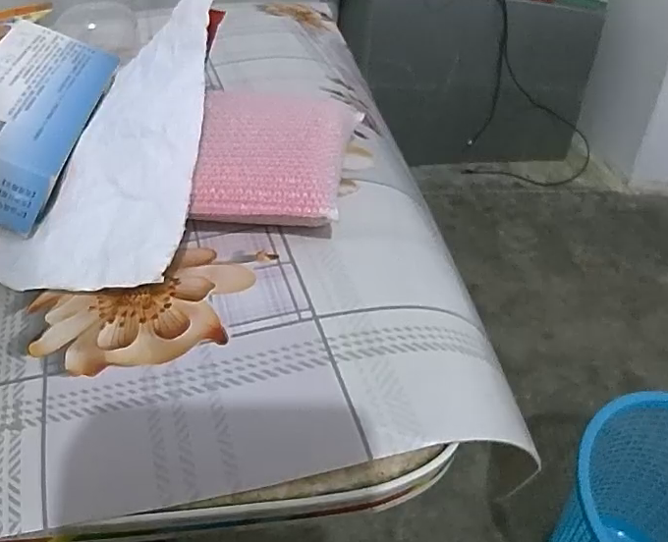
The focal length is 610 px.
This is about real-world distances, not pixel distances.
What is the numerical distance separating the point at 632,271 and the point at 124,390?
112.1 cm

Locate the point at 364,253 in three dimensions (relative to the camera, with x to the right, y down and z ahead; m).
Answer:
(0.014, -0.008, 0.280)

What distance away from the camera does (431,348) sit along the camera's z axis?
23.6 cm

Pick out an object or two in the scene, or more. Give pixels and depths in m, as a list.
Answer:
- grey cabinet (470, 78): 1.235 m

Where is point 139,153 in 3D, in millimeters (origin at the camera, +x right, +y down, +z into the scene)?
(-101, -65, 306)

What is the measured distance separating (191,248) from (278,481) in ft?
0.428

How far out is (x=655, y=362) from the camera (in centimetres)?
91.1

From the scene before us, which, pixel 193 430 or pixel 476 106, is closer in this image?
pixel 193 430

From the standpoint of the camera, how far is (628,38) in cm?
124.6

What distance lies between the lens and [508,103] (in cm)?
129.6

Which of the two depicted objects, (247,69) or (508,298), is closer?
(247,69)

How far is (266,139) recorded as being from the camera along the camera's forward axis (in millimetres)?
317

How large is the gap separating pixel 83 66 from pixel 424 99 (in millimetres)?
969

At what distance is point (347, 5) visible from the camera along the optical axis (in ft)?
3.894

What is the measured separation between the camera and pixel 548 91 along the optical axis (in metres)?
1.299

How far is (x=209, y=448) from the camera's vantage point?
0.191 meters

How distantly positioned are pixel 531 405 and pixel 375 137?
57.4 cm

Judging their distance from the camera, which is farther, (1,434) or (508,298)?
(508,298)
